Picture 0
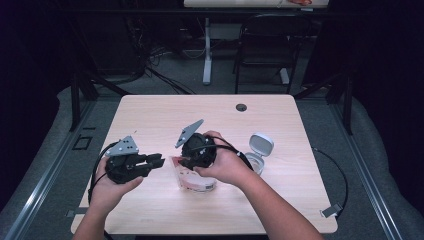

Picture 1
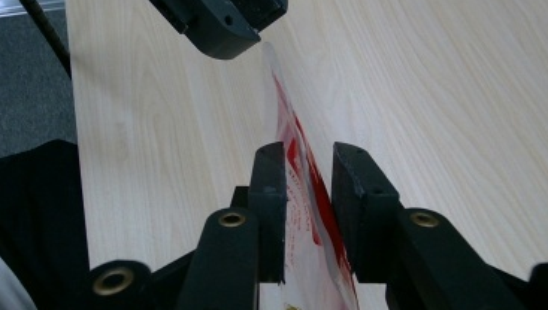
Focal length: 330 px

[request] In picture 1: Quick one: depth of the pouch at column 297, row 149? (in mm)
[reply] 97 millimetres
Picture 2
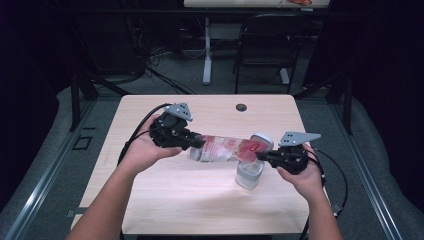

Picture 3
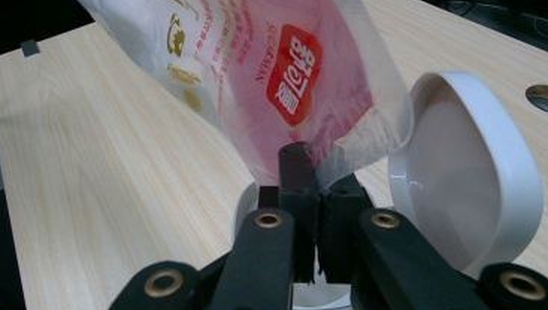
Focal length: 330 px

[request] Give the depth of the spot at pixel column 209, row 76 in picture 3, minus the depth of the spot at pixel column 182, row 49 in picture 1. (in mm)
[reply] -169 millimetres
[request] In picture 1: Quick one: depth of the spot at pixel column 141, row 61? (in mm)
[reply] 326 millimetres
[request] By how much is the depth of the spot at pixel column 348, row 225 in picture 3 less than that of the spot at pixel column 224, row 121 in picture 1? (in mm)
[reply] 230 millimetres
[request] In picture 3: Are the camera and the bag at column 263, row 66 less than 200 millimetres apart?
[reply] yes
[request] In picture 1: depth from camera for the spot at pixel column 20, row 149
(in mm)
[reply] 930 millimetres
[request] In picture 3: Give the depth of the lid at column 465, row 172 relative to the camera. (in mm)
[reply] 115 millimetres
